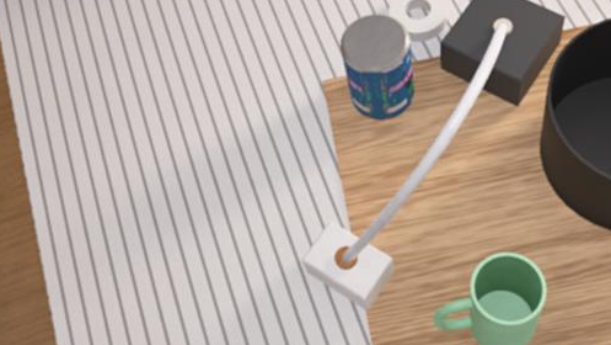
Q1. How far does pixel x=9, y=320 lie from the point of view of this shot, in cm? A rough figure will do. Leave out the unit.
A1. 183

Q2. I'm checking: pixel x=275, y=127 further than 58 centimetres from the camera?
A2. yes

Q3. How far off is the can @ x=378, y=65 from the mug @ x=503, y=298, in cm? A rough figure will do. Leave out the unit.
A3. 27

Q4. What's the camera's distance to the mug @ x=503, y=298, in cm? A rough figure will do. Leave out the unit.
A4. 82

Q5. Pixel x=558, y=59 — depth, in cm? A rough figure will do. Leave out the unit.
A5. 80

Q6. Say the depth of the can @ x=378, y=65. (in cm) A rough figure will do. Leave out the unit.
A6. 84

